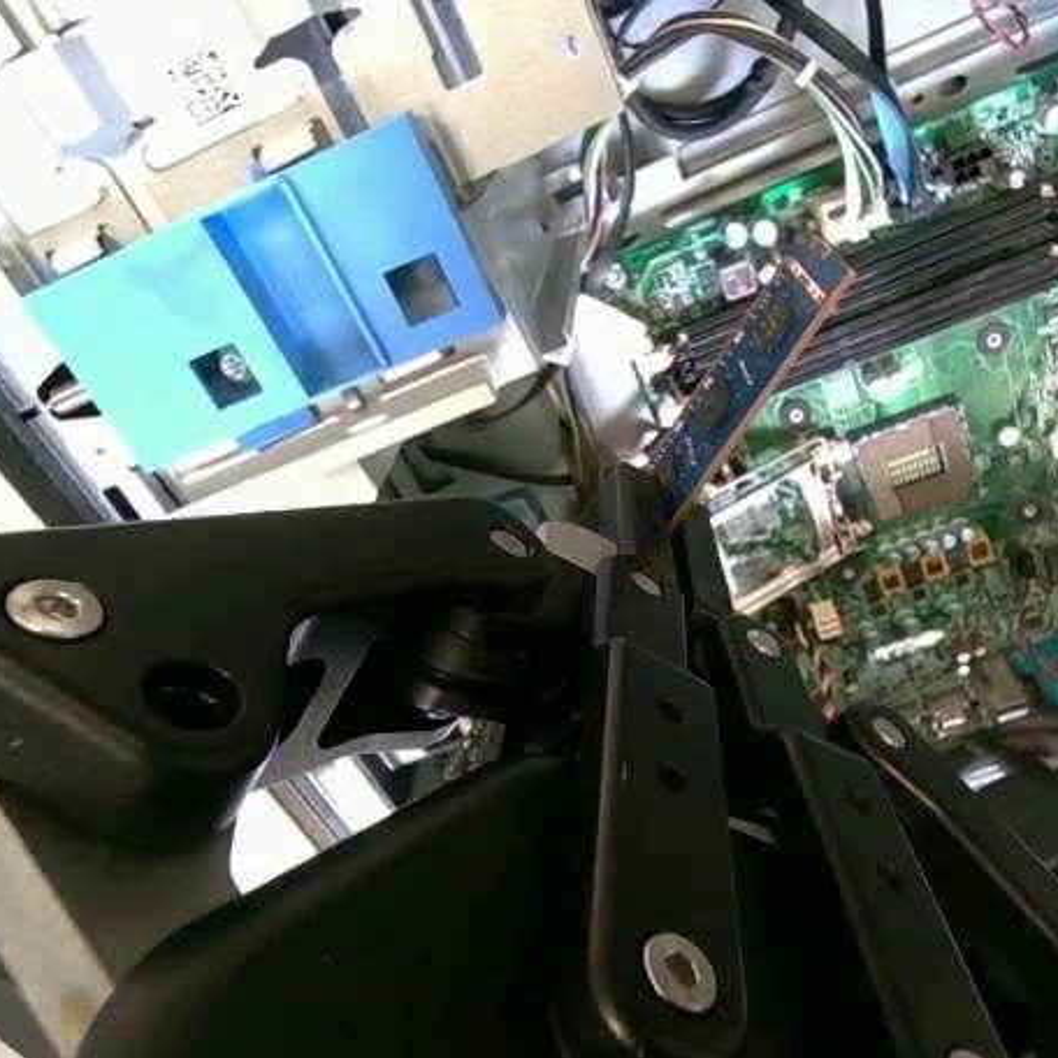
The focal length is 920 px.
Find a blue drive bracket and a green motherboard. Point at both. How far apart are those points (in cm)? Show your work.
Blue drive bracket: pixel (335, 272), depth ≈ 16.5 cm
Green motherboard: pixel (945, 499), depth ≈ 36.0 cm
Difference in the image plane ≈ 18.3 cm
Depth difference = 36.0 − 16.5 = 19.5 cm
Total distance = √(difference in the image plane² + depth difference²) = √(18.3² + 19.5²) = 26.7 cm
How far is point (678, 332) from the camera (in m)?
0.327
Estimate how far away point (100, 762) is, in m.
0.064
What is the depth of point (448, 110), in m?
0.162
